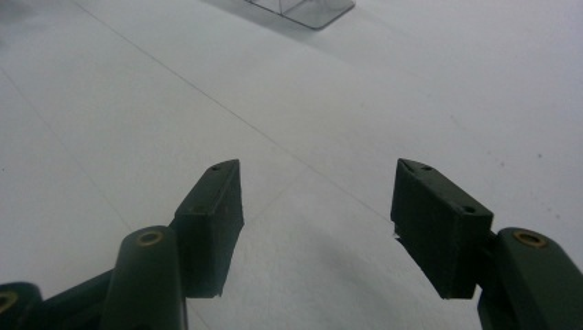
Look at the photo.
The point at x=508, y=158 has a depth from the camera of 17.0 centimeters.
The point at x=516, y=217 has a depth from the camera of 15.1 centimeters.
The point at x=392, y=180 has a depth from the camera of 16.7 centimeters.
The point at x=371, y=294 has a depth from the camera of 13.5 centimeters.
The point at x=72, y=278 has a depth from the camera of 14.8 centimeters.
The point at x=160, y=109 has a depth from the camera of 21.3 centimeters.
